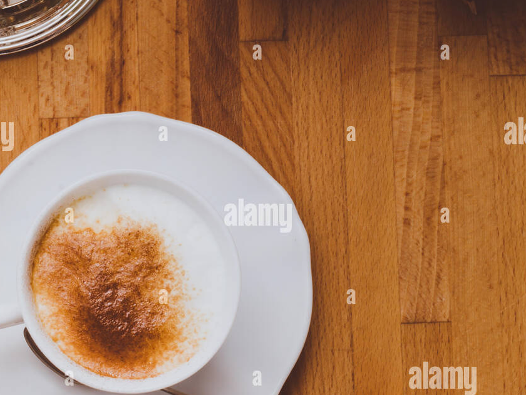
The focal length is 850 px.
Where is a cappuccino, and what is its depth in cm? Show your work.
Position in the image: (127, 281)
Edges: (52, 220), (203, 343)
Span in pixels = √((203 − 52)² + (343 − 220)²) = 195 px
Actual span ≈ 8.0 cm
Depth = focal length × actual span ÷ span in pixels = 850 × 8.0 ÷ 195 = 34.9 cm
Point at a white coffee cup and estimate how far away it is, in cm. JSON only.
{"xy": [30, 312], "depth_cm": 33.8}
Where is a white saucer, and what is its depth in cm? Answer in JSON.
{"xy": [232, 363], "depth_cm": 37.4}
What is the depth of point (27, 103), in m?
0.40
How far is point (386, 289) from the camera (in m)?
0.40
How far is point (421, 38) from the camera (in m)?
0.40
